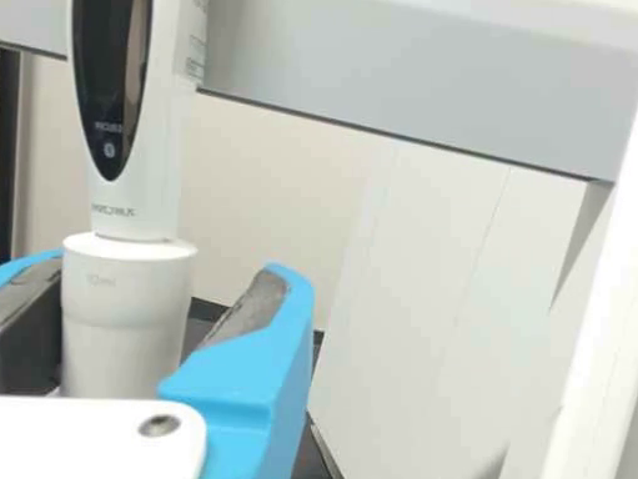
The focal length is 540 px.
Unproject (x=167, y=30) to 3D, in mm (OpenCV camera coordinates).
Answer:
(-35, -49, 129)

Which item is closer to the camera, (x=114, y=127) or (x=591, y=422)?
(x=114, y=127)

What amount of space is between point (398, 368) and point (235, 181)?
2.629 ft

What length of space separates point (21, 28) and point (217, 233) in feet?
3.27

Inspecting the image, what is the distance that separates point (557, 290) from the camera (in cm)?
18.1

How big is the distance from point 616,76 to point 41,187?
4.290 ft

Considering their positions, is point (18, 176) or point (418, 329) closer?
point (418, 329)

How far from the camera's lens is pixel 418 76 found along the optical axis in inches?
6.48

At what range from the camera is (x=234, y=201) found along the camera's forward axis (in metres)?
1.14

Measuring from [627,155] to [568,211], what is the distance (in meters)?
0.11

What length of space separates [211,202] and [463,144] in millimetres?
1020

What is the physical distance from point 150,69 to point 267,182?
994 mm

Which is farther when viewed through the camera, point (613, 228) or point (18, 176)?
point (18, 176)

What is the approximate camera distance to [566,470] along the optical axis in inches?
6.45

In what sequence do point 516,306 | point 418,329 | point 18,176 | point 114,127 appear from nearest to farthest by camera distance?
1. point 114,127
2. point 516,306
3. point 418,329
4. point 18,176

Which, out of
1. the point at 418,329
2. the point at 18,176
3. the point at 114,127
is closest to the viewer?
the point at 114,127

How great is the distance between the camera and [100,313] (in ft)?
0.38

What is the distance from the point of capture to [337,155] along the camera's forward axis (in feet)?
3.54

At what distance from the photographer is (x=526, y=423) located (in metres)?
0.18

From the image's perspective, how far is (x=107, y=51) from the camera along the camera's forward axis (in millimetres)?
127

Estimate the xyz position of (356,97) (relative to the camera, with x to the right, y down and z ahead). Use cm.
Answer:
(1.2, -4.4, 16.9)

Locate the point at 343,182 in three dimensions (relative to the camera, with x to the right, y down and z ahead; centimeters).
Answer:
(5.1, -11.6, 109.7)

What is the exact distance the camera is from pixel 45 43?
0.602ft
